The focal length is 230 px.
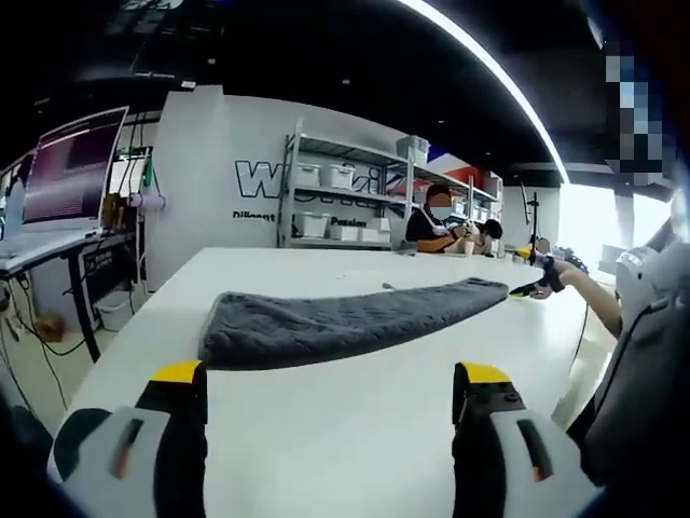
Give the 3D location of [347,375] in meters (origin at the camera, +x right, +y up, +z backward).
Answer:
(0.010, -0.120, -0.218)

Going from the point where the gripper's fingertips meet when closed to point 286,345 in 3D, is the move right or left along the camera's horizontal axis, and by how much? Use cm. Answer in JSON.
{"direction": "left", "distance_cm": 5.2}

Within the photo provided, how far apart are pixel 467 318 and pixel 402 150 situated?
3.177 meters

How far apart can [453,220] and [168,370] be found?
4.140 meters

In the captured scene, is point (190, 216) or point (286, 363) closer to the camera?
point (286, 363)

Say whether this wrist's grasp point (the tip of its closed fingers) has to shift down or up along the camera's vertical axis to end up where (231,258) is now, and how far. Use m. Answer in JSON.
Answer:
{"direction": "up", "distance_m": 0.060}

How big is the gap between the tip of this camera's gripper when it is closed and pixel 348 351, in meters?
0.139

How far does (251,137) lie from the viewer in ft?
7.847

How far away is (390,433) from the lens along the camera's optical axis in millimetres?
138

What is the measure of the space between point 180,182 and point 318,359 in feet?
8.951

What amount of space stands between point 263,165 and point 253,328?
9.008 feet

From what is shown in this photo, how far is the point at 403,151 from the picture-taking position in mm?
2940

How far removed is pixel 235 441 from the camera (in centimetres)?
11.3

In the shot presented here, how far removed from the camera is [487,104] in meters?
2.104

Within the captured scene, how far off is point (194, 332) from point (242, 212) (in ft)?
8.467

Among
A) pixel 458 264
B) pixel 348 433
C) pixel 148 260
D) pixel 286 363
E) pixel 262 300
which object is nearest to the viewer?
pixel 348 433

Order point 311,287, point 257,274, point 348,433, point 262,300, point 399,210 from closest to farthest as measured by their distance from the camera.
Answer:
1. point 348,433
2. point 262,300
3. point 311,287
4. point 257,274
5. point 399,210

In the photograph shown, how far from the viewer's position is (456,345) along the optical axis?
0.279 meters

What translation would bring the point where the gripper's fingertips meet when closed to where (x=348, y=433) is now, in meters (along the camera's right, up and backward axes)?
(0.011, -0.083, -0.015)

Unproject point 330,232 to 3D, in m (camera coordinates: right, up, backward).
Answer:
(-0.096, 0.362, -2.888)

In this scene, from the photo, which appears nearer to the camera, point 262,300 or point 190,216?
point 262,300

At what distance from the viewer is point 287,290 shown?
0.482 meters

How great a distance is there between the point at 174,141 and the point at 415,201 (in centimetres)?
346.8

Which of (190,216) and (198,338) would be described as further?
(190,216)

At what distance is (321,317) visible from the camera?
31.0 cm

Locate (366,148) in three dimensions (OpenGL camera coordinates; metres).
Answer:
(0.331, 1.330, -2.448)

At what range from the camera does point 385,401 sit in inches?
6.96
